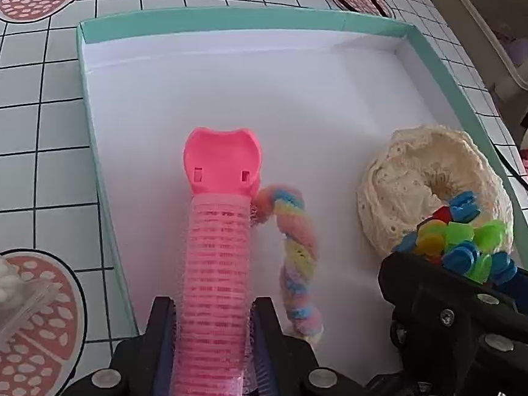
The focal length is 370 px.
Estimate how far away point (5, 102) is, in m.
0.168
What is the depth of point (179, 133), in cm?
17.6
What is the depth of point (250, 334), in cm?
11.4
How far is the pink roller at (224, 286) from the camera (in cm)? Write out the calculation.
Actual size ≈ 2.0 cm
Endpoints: (184, 284), (247, 288)
Size in pixels = √((247 - 184)² + (288 - 284)²) = 63 px
Depth = focal length · actual size / size in pixels = 370 · 2.0 / 63 = 11.7 cm
